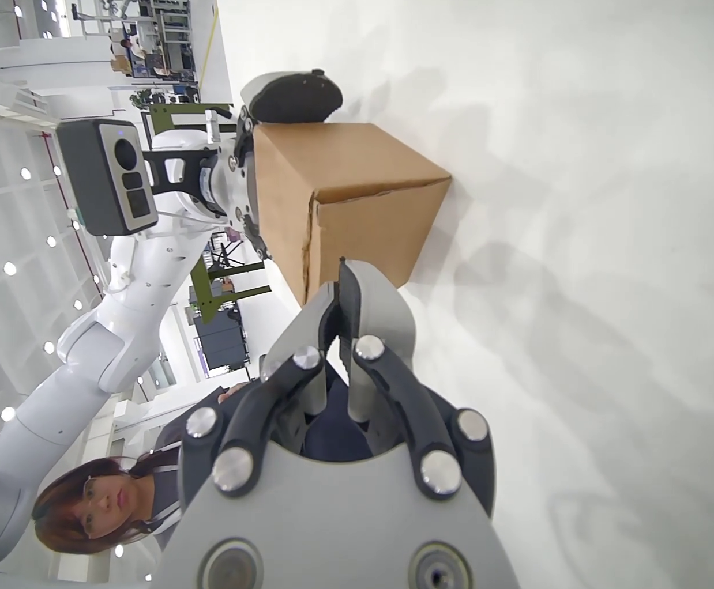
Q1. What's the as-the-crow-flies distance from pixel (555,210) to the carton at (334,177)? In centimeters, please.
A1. It comes to 9.0 cm.

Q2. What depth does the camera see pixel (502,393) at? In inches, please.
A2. It's about 6.1 in away.

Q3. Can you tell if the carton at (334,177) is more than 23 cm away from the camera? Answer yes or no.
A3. no

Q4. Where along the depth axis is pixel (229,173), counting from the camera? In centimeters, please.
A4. It's about 20.5 cm away.

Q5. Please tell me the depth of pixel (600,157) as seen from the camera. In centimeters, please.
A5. Estimated at 8.5 cm.

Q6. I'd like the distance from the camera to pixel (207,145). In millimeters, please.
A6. The depth is 236 mm.

